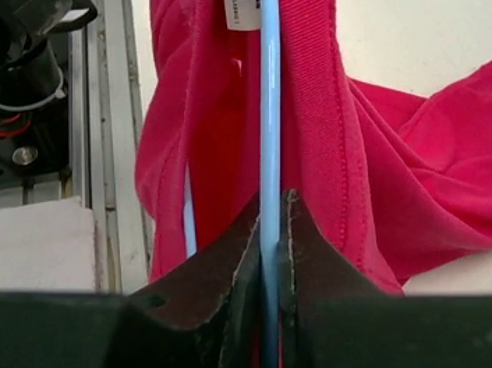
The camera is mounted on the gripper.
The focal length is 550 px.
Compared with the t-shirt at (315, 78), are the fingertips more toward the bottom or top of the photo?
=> The fingertips are closer to the bottom edge than the t-shirt at (315, 78).
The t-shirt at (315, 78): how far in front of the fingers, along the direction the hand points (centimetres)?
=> The t-shirt at (315, 78) is 2.3 cm ahead.
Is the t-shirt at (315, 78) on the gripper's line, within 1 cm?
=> no
